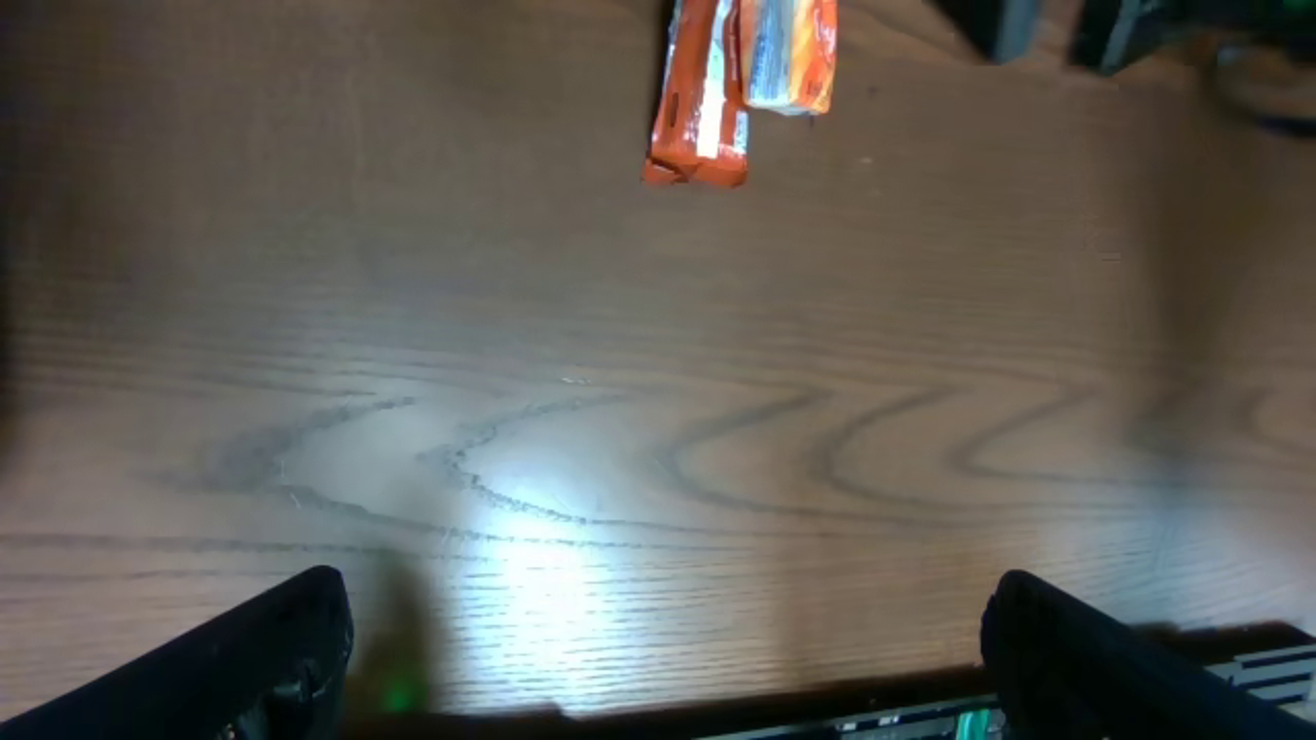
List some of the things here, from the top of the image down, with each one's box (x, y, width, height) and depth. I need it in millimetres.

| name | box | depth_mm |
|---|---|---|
| orange snack packet | [644, 0, 104, 187] | 308 |
| orange snack packet | [740, 0, 97, 115] | 284 |

